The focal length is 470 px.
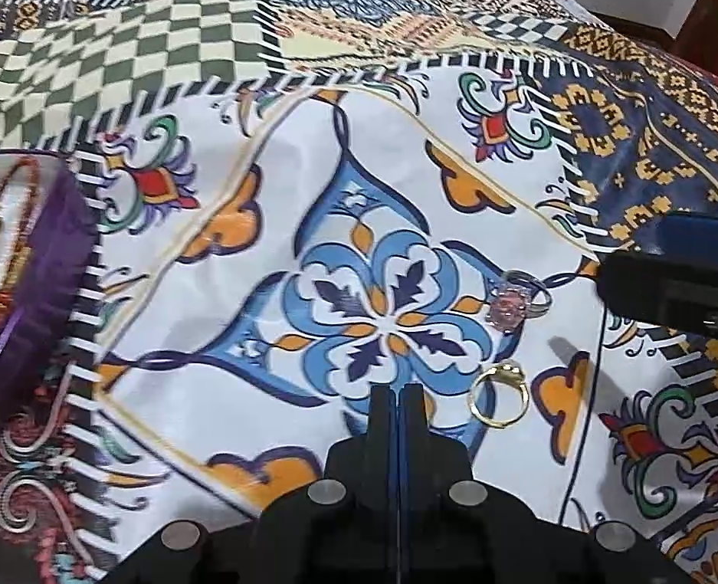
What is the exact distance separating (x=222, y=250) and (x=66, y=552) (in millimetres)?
106

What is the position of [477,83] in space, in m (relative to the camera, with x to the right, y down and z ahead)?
(0.050, -0.091, 0.186)

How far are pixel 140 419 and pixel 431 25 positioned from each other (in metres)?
0.234

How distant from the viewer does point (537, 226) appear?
0.582 ft

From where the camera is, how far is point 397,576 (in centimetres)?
6.7

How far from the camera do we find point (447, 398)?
0.136m

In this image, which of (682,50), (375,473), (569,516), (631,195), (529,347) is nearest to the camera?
(375,473)

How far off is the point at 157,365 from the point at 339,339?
0.056m

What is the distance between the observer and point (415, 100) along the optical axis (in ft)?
0.564

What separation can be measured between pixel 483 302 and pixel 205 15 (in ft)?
0.602

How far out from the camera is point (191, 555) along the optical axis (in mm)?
64

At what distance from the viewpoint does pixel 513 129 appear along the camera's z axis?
187mm

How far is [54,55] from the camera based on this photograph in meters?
0.181

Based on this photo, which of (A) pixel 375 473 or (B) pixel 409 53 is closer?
(A) pixel 375 473

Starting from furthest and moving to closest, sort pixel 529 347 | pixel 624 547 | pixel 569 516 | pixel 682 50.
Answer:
1. pixel 682 50
2. pixel 529 347
3. pixel 569 516
4. pixel 624 547

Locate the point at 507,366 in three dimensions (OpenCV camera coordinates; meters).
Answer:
(0.048, 0.024, 0.145)

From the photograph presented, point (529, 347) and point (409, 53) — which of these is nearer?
point (529, 347)

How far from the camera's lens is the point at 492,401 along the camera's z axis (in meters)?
0.137

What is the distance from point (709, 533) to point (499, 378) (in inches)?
3.70

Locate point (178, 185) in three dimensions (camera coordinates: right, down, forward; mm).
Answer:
(-65, -38, 157)

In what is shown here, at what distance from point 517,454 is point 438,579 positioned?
2.76 inches

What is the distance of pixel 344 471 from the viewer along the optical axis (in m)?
0.090

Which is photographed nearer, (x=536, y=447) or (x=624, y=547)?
(x=624, y=547)
